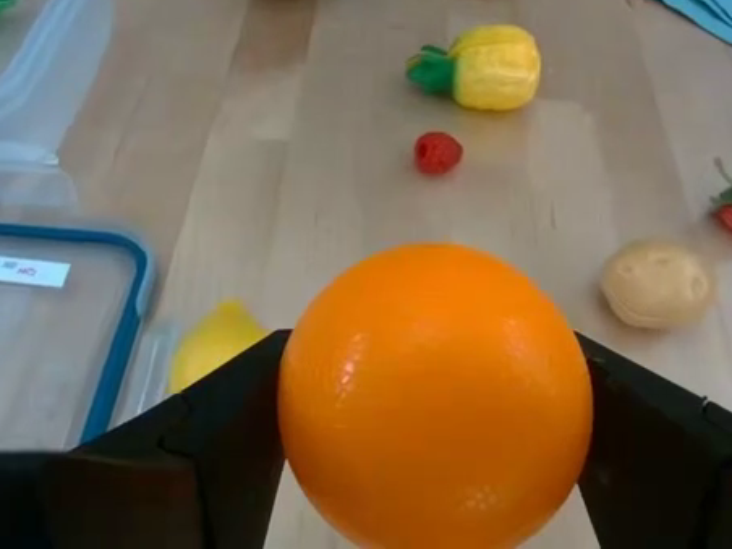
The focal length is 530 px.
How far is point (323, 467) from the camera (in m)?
0.074
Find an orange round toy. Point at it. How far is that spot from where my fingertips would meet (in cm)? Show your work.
Where the fingertips would meet: pixel (426, 354), depth ≈ 11.0 cm
Orange round toy: pixel (434, 387), depth ≈ 7.1 cm
Ahead = object depth - fingertip depth = 7.1 - 11.0 = -3.9 cm
Right of the fingertips ≈ -0.2 cm
Down from the fingertips ≈ -0.2 cm
Distance = √(ahead² + right² + down²) = √((-3.9)² + (-0.2)² + (-0.2)²) = 3.9 cm
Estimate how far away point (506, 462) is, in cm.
7.1
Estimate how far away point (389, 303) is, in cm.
7.6
